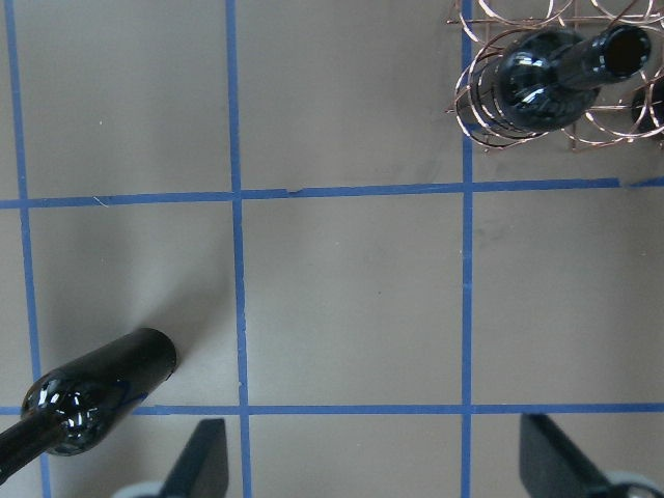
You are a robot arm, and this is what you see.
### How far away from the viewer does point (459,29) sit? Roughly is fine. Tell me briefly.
49 centimetres or so.

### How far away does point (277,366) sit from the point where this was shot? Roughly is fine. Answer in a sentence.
I'd say 53 centimetres.

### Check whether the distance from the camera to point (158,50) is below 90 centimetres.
Yep

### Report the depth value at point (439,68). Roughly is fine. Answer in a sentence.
That's 49 centimetres.

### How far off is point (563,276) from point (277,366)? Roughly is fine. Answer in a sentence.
I get 32 centimetres.

